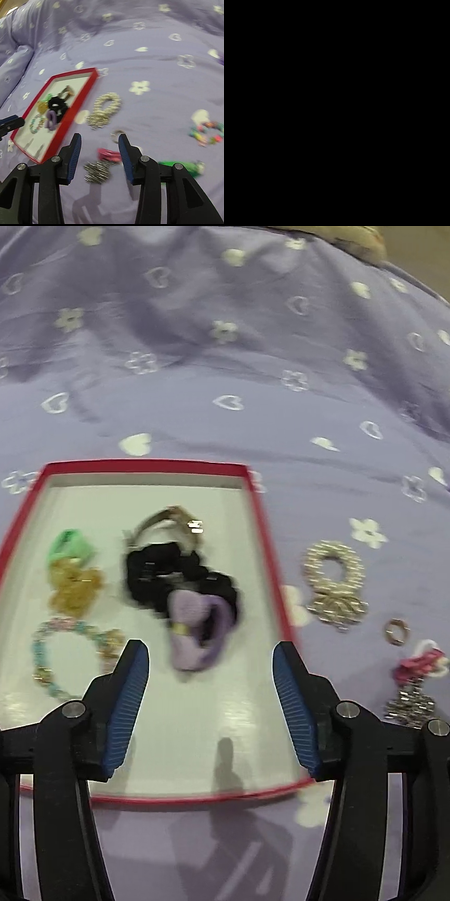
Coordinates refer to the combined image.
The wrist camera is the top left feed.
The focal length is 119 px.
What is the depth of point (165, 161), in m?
0.135
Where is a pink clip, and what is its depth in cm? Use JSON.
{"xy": [108, 154], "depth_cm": 17.0}
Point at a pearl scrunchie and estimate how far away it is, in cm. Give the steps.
Location: (107, 104)
Edges: (90, 126), (116, 93)
Apparent size = √((116 - 90)² + (126 - 93)²) = 42 px
True size ≈ 8.7 cm
Depth = focal length · true size / apparent size = 119 · 8.7 / 42 = 24.6 cm
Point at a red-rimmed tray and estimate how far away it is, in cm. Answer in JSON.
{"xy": [76, 104], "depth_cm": 27.0}
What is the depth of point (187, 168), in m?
0.107
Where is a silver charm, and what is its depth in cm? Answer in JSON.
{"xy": [97, 172], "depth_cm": 16.4}
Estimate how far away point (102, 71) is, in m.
0.346
